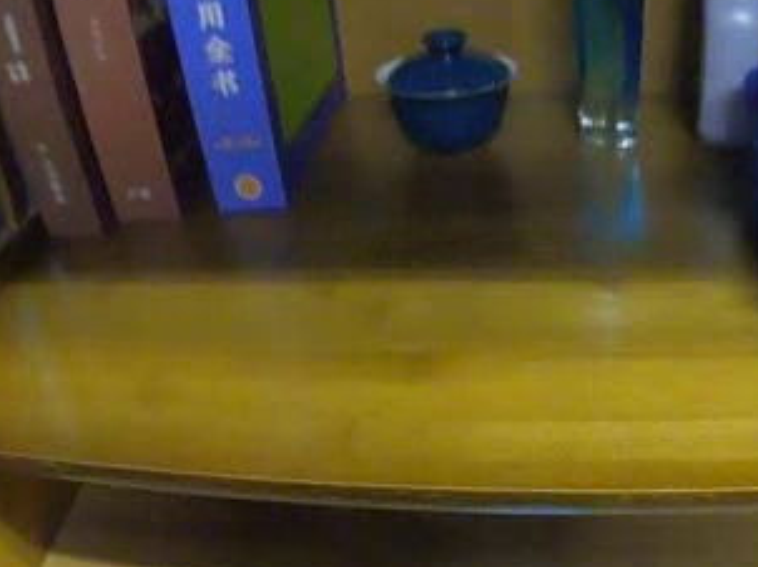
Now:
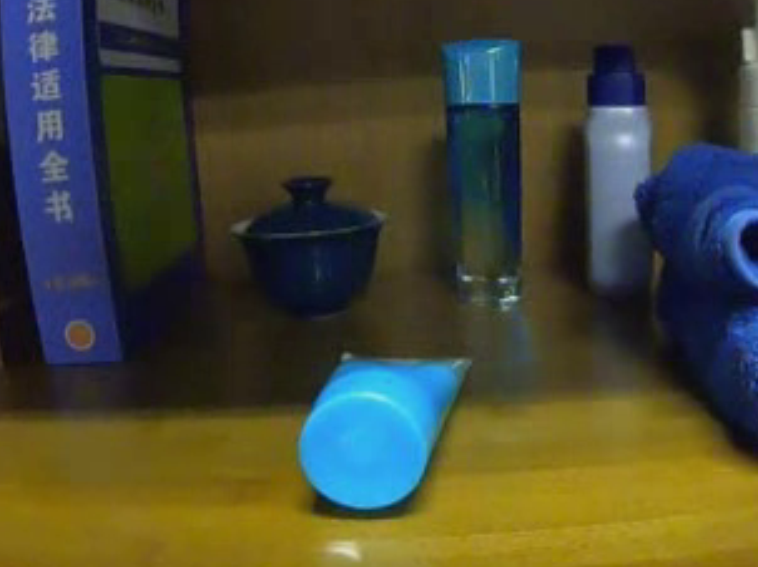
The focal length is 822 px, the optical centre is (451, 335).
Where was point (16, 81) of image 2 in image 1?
out of view
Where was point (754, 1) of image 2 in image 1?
out of view
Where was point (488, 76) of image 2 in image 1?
out of view
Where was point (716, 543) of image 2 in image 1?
out of view
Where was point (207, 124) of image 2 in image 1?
out of view
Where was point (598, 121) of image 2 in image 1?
out of view
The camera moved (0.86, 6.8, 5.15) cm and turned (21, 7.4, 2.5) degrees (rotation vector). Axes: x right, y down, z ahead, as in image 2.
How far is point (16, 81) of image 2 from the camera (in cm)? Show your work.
Match in image 1: out of view, so can't triangulate
Depth: about 29.4 cm
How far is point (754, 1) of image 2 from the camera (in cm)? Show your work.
Match in image 1: out of view, so can't triangulate
Depth: about 37.5 cm
